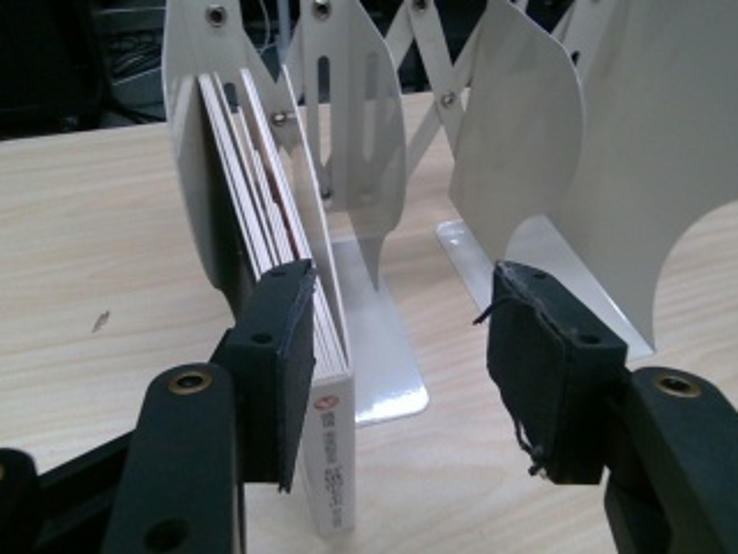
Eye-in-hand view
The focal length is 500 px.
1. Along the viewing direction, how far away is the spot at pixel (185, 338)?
11.2 inches
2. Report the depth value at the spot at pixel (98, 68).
51.4 inches
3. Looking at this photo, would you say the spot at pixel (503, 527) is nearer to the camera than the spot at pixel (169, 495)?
nope
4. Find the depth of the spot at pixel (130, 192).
14.5 inches
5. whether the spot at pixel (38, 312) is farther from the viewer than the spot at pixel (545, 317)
yep
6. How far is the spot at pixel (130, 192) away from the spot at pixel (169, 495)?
14.4 inches
